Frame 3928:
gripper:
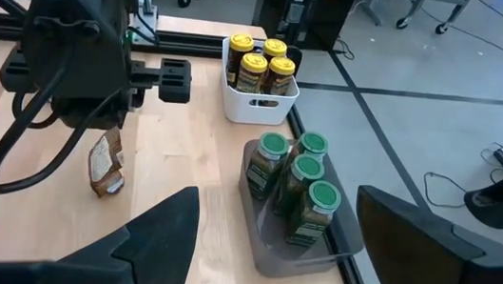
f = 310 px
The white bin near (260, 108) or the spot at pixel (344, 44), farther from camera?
spot at pixel (344, 44)
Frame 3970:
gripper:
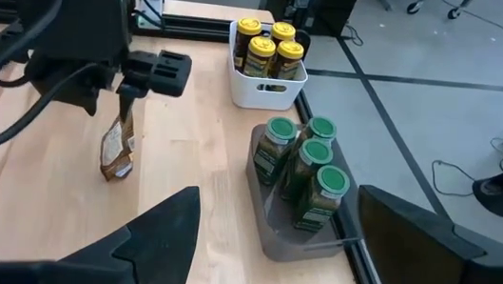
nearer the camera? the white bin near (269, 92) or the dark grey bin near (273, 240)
dark grey bin
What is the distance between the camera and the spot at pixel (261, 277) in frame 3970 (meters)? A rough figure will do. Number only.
0.41
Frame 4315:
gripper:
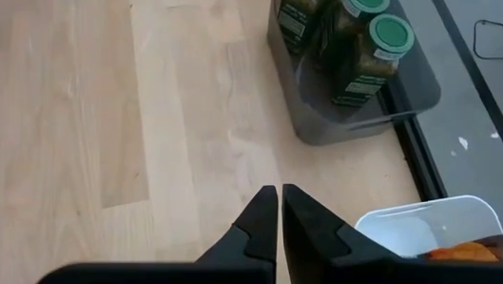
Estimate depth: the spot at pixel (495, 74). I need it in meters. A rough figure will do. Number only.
1.55
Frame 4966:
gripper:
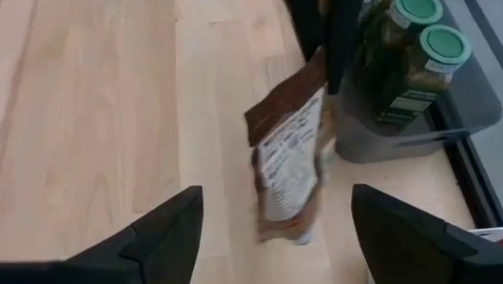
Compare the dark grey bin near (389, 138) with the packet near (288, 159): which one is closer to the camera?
packet
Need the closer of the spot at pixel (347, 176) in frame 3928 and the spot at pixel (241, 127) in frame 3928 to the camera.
spot at pixel (241, 127) in frame 3928
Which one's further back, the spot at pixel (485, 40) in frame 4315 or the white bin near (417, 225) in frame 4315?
spot at pixel (485, 40) in frame 4315
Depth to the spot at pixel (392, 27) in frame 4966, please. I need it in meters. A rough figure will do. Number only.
0.30
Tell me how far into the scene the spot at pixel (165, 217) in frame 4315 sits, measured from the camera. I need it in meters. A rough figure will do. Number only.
0.31
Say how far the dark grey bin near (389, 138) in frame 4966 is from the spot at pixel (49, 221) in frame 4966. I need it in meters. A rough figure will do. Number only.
0.33
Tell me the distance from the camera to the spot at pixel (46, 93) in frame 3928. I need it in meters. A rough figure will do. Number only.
0.19
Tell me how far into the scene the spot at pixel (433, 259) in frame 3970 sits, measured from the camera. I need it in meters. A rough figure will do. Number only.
0.07
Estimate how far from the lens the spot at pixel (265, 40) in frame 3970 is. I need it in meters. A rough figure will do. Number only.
0.58
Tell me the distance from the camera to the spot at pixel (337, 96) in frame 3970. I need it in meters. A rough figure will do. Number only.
2.17
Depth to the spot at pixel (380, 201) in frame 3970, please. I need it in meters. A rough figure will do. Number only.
0.09
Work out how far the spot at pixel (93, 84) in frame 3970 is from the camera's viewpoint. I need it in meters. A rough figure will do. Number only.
0.25
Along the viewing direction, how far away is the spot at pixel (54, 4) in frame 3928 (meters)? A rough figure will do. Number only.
0.17
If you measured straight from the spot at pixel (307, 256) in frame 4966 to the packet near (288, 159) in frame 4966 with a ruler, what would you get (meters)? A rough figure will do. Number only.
0.20
